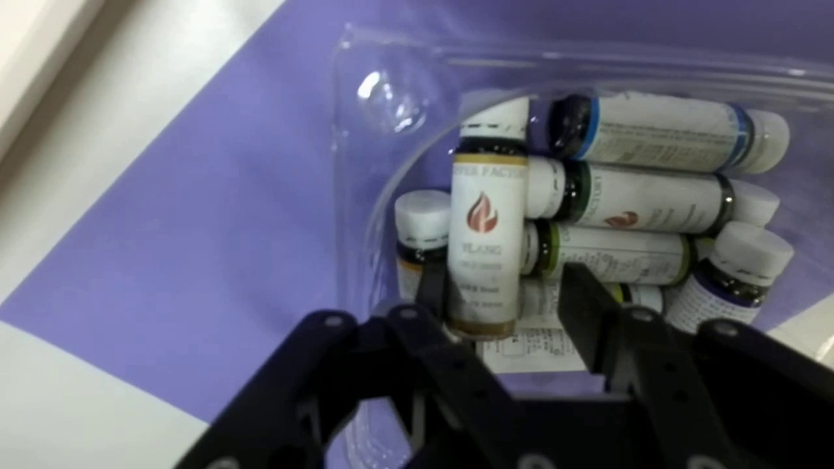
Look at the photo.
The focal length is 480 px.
> Work out how far the blue-banded bottle near (672,129) is from the white-labelled bottle near (483,241).
Estimated: 7.1 cm.
> Before I do anything, I need to know how wide the blue-banded bottle near (672,129) is.
Around 2.4 cm, I'd say.
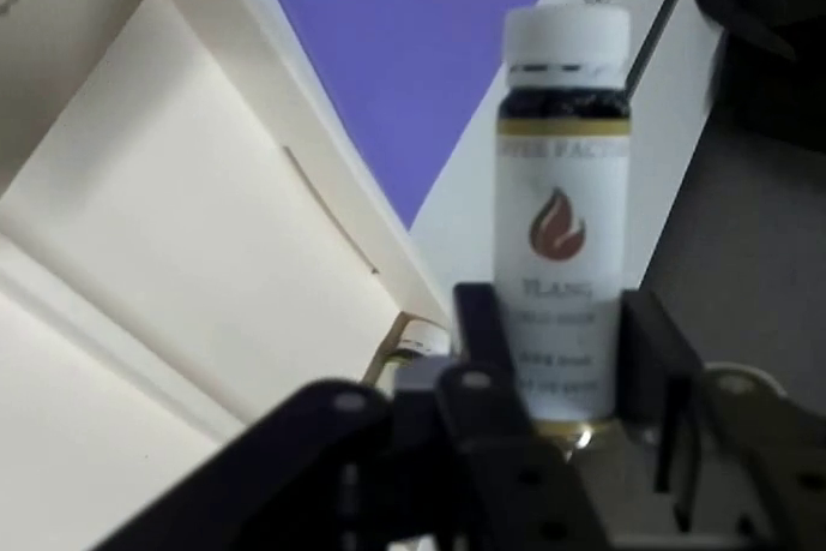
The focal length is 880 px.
> Work out how far the white cap near (567,47) is from the labelled bottle near (564,195).
Estimated: 2.5 cm.
> Before I do anything, I need to know how wide the white cap is.
Around 1.4 cm, I'd say.
